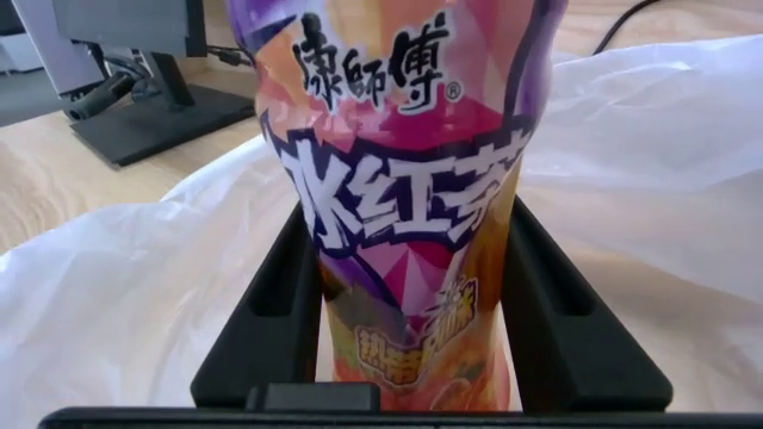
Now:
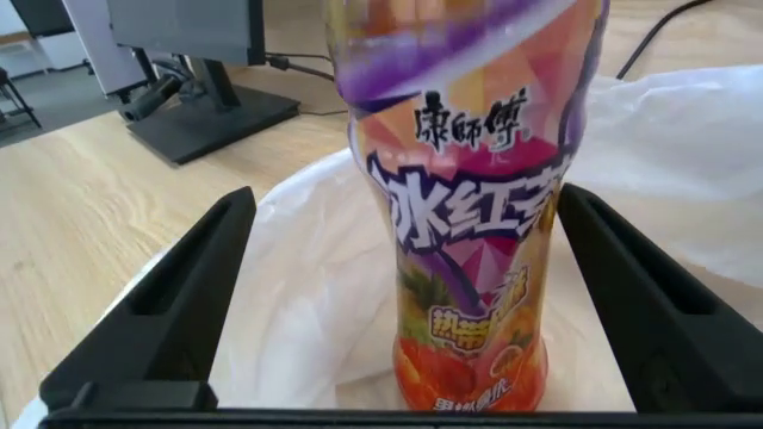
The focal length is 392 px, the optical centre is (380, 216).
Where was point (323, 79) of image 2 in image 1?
hidden
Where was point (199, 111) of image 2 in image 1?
[151, 110]
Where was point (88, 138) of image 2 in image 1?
[26, 139]
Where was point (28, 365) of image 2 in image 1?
out of view
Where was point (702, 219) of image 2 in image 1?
[667, 217]
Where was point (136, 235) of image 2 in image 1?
hidden
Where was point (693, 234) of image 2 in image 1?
[657, 232]
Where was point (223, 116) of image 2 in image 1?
[175, 115]
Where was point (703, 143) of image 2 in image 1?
[666, 132]
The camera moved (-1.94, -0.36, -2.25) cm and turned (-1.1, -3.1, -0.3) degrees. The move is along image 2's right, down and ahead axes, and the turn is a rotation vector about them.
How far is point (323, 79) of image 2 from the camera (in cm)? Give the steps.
Match in image 1: hidden, so can't triangulate
Depth ≈ 59.2 cm
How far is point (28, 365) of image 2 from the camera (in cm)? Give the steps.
Match in image 1: out of view, so can't triangulate
Depth ≈ 22.7 cm
